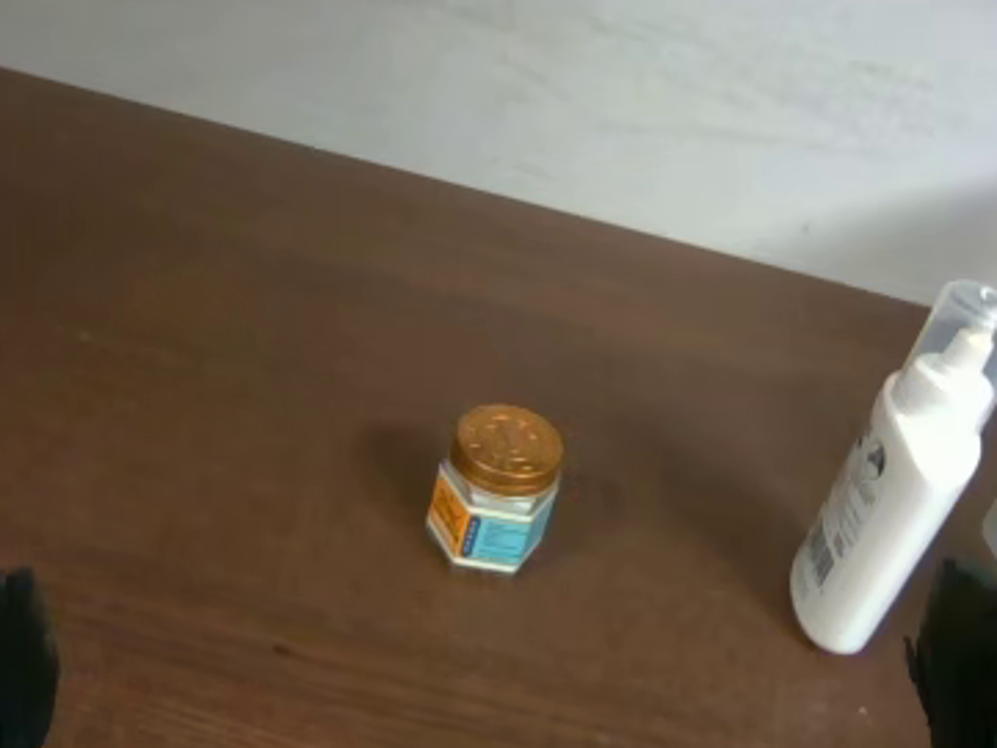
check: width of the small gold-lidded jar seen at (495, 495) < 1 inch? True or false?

False

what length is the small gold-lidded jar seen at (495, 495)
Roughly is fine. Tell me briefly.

It comes to about 2 inches.

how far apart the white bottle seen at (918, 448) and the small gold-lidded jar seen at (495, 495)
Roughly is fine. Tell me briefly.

About 5 inches apart.

